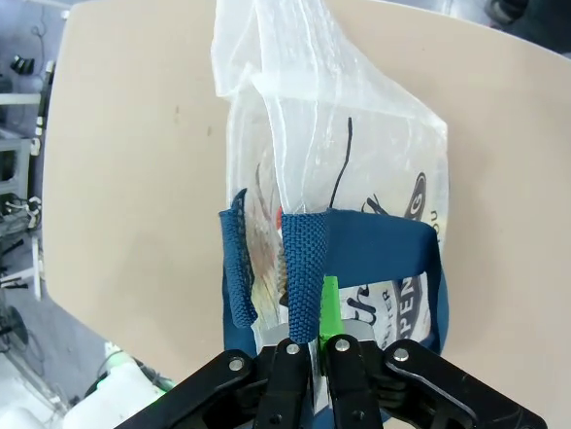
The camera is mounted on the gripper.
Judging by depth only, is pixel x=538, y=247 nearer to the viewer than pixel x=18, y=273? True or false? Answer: true
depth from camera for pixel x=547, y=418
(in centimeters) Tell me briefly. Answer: Estimated at 31.9 centimetres.
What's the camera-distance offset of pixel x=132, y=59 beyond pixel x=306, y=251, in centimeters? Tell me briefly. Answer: Around 36.1 centimetres, I think.
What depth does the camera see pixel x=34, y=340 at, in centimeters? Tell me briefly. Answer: It's 206.3 centimetres away.
